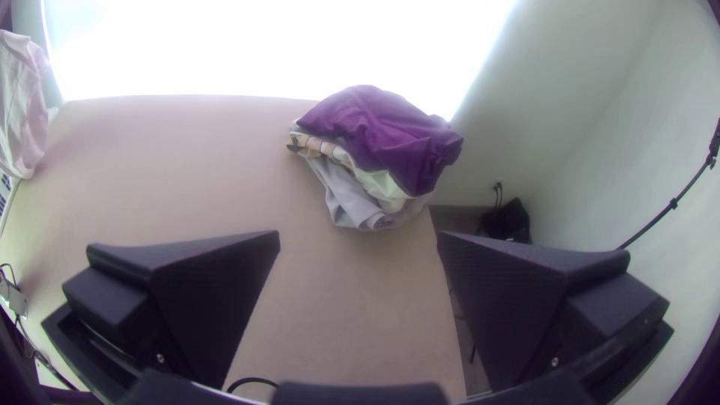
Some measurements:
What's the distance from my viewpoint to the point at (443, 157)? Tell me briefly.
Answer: Somewhere near 15.9 inches.
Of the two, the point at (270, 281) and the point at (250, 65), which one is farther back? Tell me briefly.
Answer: Looks like the point at (250, 65).
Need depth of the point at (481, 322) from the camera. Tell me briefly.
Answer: It's 2.7 inches away.
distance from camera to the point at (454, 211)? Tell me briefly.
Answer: I'd estimate 61.0 inches.
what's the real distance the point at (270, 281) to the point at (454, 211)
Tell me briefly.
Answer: About 55.7 inches.
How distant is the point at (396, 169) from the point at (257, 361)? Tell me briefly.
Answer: It comes to 13.5 inches.
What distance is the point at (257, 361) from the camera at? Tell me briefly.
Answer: Somewhere near 10.2 inches.
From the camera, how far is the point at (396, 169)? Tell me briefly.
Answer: The depth is 14.8 inches.
